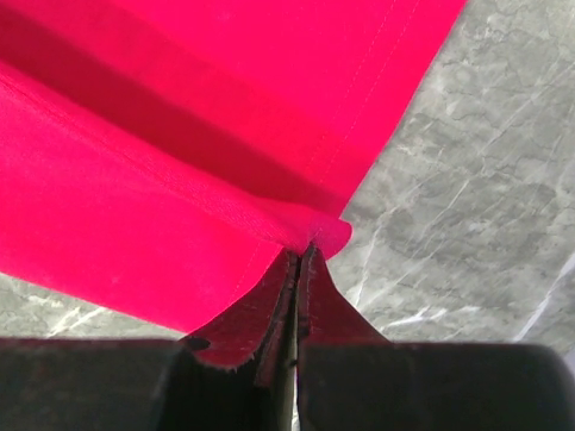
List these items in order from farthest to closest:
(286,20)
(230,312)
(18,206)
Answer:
(18,206), (286,20), (230,312)

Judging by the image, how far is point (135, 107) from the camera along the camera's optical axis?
16.0 centimetres

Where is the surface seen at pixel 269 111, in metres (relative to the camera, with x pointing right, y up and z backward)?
(-0.006, 0.036, -0.161)

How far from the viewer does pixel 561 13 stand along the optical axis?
14.9 centimetres

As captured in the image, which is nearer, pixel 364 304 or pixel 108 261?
pixel 108 261

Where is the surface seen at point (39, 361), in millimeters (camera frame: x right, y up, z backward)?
(-18, -10, -35)

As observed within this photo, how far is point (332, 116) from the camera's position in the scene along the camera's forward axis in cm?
16.2

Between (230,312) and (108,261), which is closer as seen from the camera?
(230,312)

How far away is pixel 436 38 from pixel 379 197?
0.062m

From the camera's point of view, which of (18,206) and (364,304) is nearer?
(18,206)

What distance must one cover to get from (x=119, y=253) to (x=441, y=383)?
0.168m

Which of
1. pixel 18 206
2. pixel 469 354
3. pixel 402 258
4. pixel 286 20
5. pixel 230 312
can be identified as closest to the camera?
pixel 469 354

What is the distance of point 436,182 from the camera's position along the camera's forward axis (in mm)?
180

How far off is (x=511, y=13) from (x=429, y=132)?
4.8cm

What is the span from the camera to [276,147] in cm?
16.7

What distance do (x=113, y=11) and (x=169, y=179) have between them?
5.7 centimetres

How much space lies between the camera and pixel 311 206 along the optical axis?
0.179m

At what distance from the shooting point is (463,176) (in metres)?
0.179

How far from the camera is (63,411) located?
3.2cm

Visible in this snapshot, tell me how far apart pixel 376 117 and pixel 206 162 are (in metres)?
0.062

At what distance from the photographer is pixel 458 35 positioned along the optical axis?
152 millimetres

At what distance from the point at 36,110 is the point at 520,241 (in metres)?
0.192

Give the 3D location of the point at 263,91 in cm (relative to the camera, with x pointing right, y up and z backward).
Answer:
(-0.8, 4.2, -15.7)
